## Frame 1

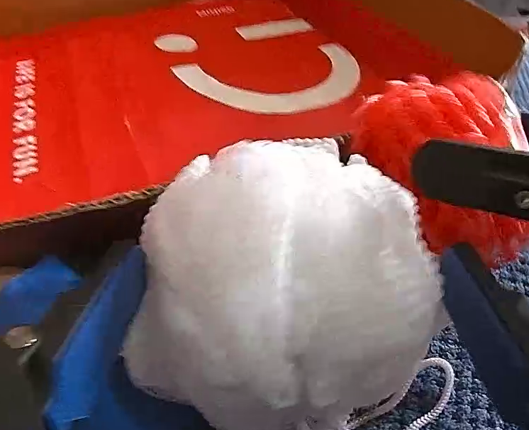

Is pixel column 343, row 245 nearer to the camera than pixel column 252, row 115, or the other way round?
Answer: Pixel column 343, row 245
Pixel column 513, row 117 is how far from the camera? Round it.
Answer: Around 14 cm
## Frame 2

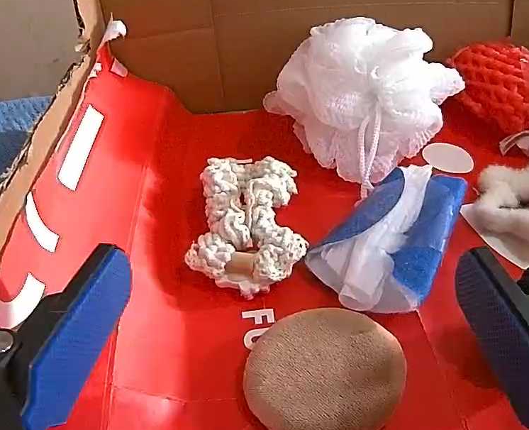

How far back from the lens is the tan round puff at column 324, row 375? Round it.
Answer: Around 14 cm
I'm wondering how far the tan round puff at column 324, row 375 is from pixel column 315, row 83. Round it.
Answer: Around 14 cm
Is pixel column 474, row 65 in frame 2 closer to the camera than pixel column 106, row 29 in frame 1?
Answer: Yes
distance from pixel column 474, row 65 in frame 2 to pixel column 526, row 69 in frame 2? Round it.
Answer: Around 3 cm
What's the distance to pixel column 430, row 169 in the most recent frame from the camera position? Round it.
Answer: Around 19 cm
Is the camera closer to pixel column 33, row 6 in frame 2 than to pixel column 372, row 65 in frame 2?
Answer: No
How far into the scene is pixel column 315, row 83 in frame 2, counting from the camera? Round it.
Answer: Around 21 cm
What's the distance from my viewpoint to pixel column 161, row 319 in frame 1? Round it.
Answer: Around 11 cm
